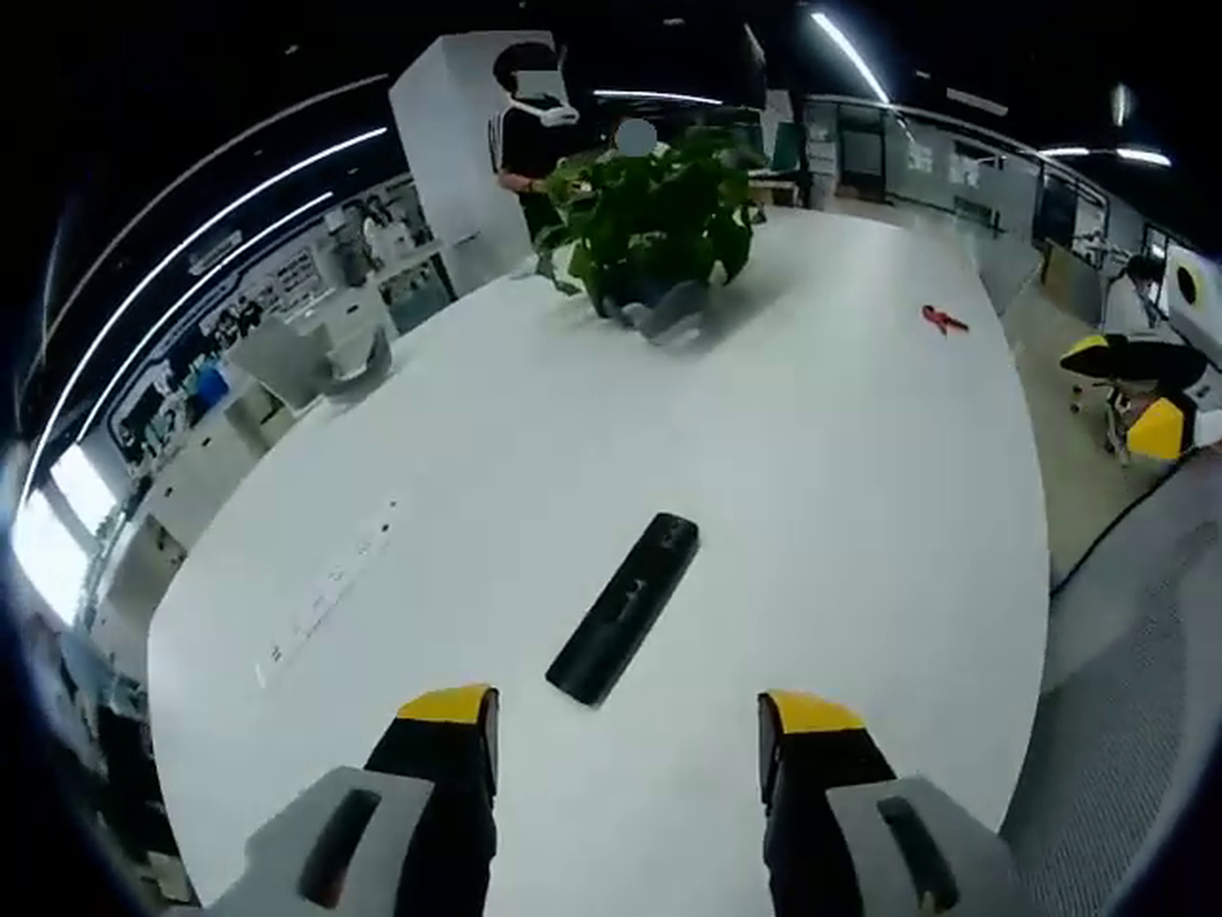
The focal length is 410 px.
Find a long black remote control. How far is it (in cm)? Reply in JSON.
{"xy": [613, 629], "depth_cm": 25.4}
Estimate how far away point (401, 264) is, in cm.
199.4
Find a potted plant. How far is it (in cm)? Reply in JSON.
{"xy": [652, 224], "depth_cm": 45.8}
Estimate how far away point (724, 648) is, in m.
0.242
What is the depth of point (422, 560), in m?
0.335
